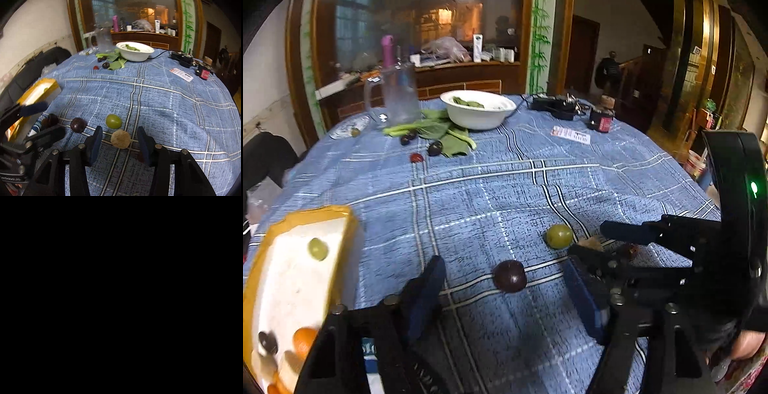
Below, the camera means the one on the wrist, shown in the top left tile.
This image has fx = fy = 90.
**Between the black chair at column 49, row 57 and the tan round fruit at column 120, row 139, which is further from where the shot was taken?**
black chair

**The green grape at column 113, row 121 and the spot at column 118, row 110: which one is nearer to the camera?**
green grape at column 113, row 121

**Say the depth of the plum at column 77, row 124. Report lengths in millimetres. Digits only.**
141

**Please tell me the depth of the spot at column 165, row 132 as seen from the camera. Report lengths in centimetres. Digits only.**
13.7

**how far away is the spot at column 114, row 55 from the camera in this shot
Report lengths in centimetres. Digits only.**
36.2

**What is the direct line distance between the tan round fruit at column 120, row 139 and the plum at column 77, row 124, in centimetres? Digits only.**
7.6

